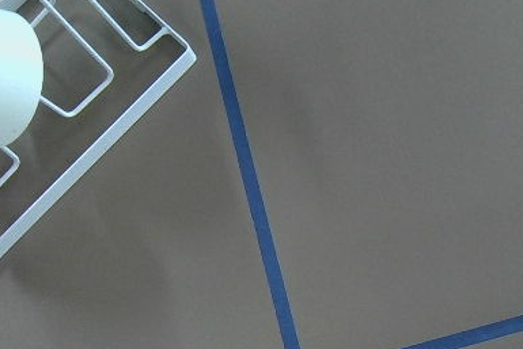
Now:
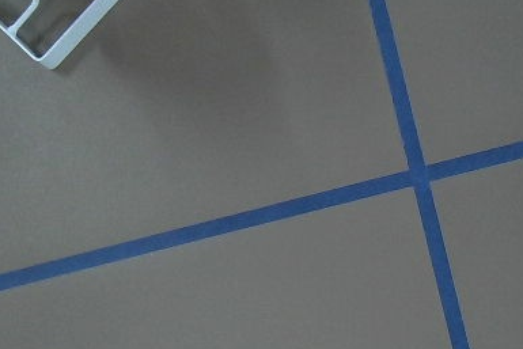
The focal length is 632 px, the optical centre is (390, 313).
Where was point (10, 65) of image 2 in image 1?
out of view
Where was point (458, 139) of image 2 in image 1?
out of view
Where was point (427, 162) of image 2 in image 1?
out of view
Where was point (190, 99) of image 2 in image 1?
[90, 317]
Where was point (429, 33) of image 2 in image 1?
[309, 253]
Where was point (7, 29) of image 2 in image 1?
out of view
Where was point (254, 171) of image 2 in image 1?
out of view
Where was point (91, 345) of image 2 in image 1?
out of view
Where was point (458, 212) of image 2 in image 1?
out of view
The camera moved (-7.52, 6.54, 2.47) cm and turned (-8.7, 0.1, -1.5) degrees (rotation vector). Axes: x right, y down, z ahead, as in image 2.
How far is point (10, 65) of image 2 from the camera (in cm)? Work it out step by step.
Match in image 1: out of view, so can't triangulate
Depth by eye: about 39.2 cm
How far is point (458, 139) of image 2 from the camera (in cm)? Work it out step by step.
Match in image 1: out of view, so can't triangulate
Depth by eye: about 37.9 cm
